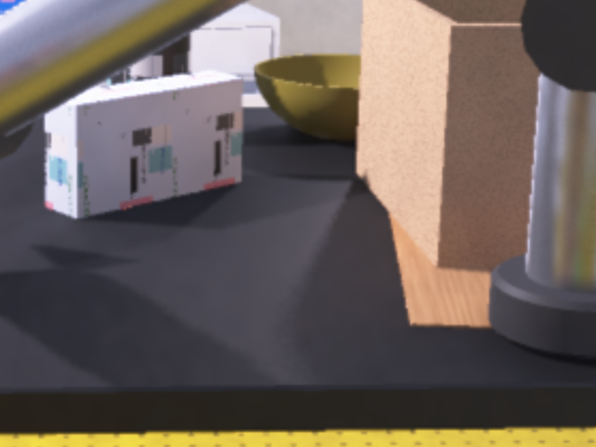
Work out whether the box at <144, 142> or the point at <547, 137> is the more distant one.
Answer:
The box at <144, 142>
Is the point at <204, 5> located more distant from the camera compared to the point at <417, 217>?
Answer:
No
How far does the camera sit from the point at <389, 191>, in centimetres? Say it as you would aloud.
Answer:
One hundred twelve centimetres
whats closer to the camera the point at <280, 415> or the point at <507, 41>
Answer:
The point at <280, 415>
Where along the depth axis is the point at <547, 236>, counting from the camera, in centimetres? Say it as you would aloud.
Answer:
Eighty-five centimetres
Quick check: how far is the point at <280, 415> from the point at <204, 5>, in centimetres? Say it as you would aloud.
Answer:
Twenty-three centimetres
